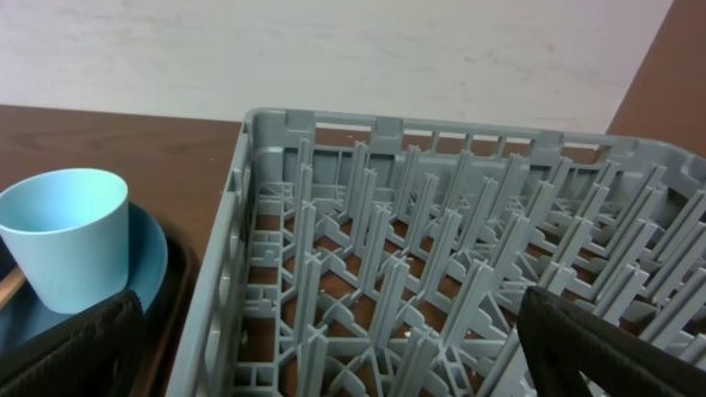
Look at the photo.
depth of the light-blue cup
I need it in m. Reply in plain English.
Answer:
Measured from the camera, the light-blue cup is 0.278 metres away.
How far ahead along the tool axis is the plate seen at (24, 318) from the TCP, in m? Reply in plain English.
Answer:
The forward distance from the fingertips along the approach axis to the plate is 0.127 metres.
In the left-right direction, how far is the light-blue cup from the fingers, in m? Reply in plain English.
Answer:
Seen from the wrist camera, the light-blue cup is offset from the fingertips by 0.192 metres to the left.
Should the hand be moved left or right to match up with the plate? Reply in plain English.
Answer:
Compared with the jaws, the plate is off to the left.
